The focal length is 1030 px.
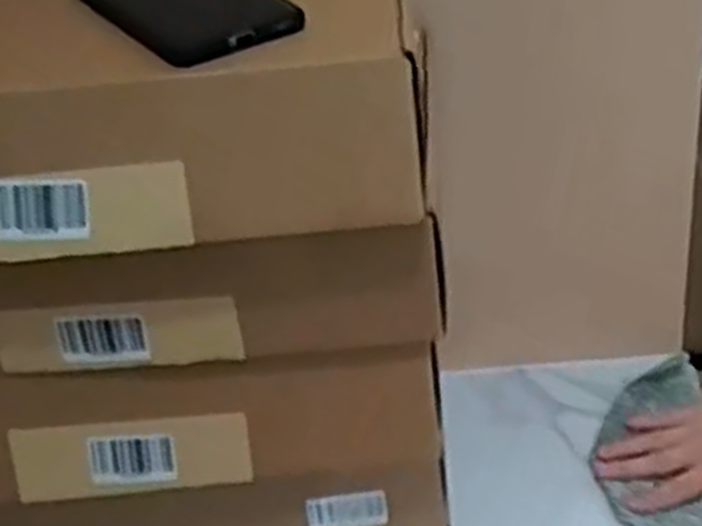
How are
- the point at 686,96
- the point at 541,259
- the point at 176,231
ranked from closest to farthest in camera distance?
1. the point at 176,231
2. the point at 686,96
3. the point at 541,259

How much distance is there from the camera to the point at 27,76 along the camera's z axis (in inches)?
27.37

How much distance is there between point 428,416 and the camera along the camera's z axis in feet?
2.037

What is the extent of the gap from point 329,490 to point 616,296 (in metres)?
0.367

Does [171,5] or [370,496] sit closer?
[171,5]

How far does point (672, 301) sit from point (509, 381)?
158 mm

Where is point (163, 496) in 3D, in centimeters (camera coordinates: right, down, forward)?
(-11.3, 14.1, 63.4)

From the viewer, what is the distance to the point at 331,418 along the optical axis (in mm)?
613

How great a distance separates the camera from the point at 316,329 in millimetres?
574

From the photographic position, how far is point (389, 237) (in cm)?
53.2

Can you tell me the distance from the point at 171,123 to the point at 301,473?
24.0cm

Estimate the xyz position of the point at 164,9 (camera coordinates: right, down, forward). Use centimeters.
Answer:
(-10.1, -13.7, 56.0)

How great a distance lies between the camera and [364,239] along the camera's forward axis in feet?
1.742

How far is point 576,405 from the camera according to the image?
2.867 feet

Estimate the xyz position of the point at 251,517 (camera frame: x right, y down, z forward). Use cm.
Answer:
(-6.2, 15.9, 65.5)

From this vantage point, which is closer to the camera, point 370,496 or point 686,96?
point 370,496

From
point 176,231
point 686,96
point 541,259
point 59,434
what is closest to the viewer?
point 176,231

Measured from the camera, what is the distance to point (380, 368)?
59.7 centimetres

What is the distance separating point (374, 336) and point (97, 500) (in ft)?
0.669

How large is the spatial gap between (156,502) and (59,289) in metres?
0.158

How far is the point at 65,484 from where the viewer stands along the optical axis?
629 millimetres

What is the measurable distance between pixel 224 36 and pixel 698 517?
0.500m
